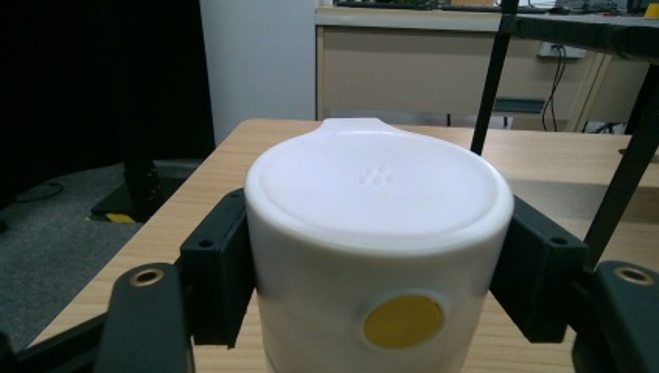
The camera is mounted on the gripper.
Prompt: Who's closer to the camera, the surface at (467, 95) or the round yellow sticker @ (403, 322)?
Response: the round yellow sticker @ (403, 322)

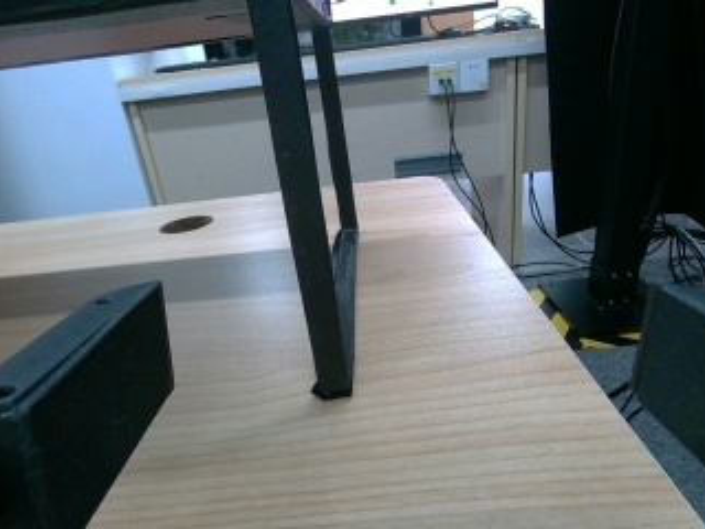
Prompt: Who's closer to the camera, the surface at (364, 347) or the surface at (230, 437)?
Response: the surface at (230, 437)

